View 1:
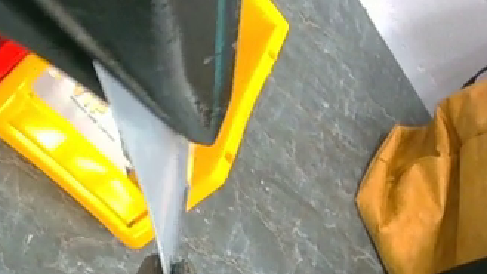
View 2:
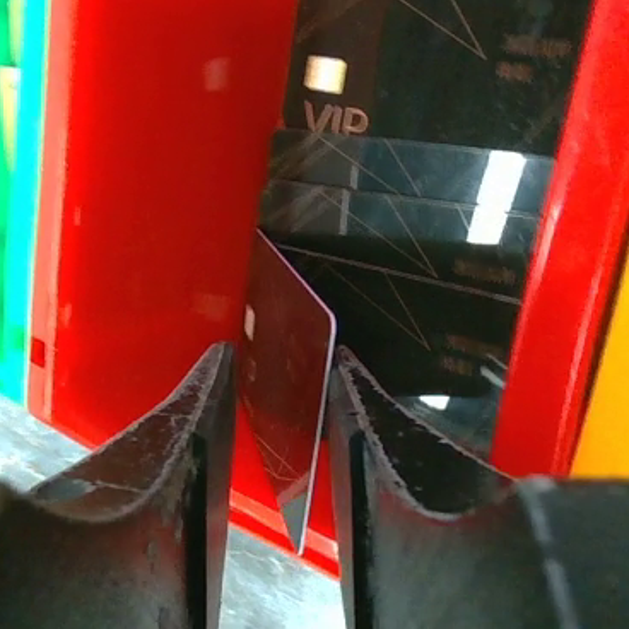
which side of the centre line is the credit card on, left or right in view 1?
left
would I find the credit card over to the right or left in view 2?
right
